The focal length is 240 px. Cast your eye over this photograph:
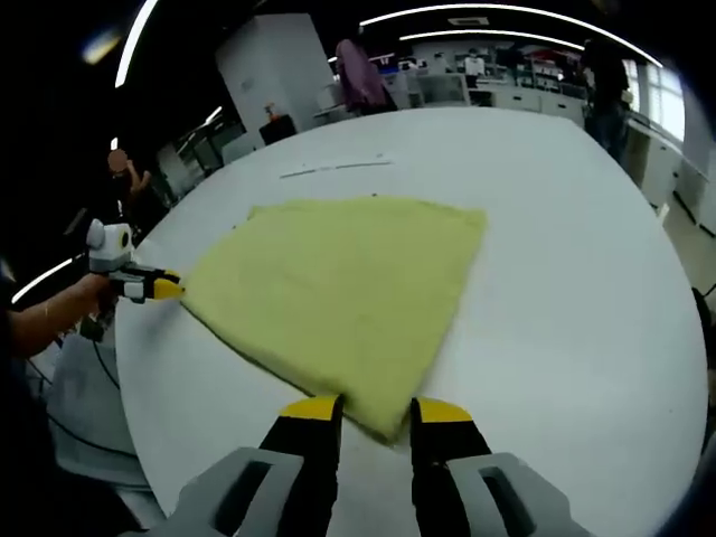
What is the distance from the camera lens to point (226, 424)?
138 mm

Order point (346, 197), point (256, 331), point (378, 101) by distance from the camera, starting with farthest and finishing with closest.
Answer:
point (378, 101) → point (346, 197) → point (256, 331)

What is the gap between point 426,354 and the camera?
0.439ft

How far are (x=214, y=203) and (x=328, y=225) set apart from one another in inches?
24.63

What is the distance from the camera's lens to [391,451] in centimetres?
10.7

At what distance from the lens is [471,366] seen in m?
0.127

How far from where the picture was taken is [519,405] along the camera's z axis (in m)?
0.102

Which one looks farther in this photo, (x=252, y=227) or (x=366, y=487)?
(x=252, y=227)

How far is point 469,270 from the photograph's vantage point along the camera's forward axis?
173 millimetres

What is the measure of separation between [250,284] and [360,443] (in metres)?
0.191

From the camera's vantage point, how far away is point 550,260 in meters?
0.155

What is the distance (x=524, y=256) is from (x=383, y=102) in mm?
1765

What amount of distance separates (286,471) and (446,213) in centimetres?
23.4

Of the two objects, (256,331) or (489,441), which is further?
(256,331)

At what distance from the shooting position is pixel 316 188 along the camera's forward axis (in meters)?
0.371

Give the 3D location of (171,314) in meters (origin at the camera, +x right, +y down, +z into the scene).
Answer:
(-0.304, 0.040, 0.264)

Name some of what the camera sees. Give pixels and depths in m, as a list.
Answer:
- garment (335,285): 0.187 m

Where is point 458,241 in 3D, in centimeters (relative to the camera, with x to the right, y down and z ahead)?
(7.4, -4.1, 19.1)
